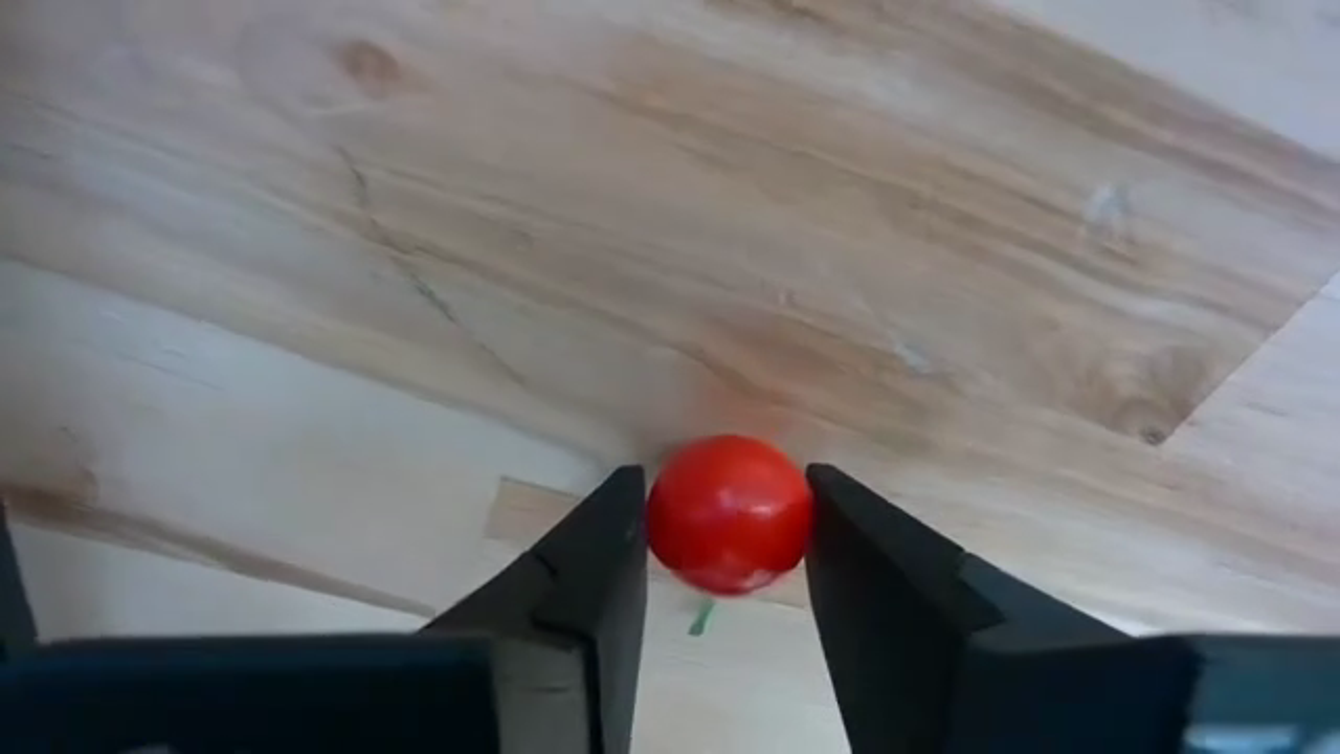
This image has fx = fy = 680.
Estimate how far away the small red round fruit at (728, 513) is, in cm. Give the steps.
True size ≈ 2.3 cm
Endpoints: (693, 441), (763, 586)
Apparent size = √((763 - 693)² + (586 - 441)²) = 161 px
Depth = focal length × true size / apparent size = 680 × 2.3 / 161 = 9.7 cm
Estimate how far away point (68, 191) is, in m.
0.088
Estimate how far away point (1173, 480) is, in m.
0.112
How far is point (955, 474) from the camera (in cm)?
11.3
